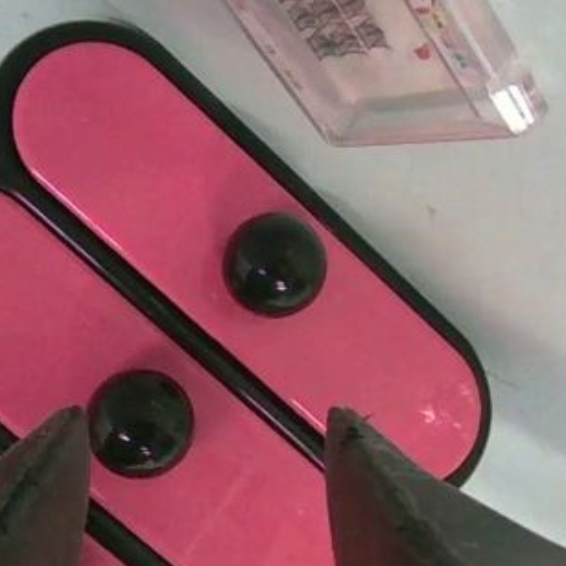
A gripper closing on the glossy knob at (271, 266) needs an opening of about 2.9 centimetres.
